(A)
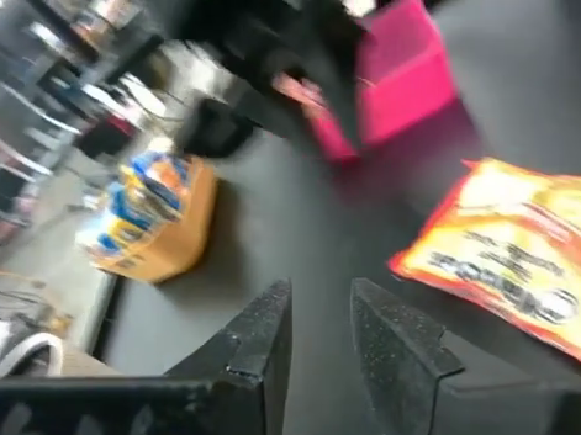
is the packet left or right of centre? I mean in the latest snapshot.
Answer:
right
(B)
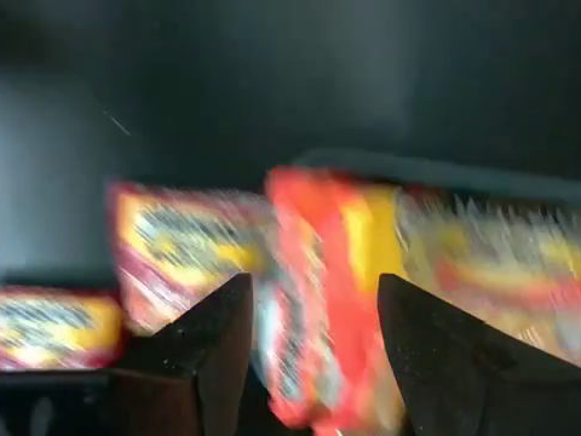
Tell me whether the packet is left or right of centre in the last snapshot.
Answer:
left
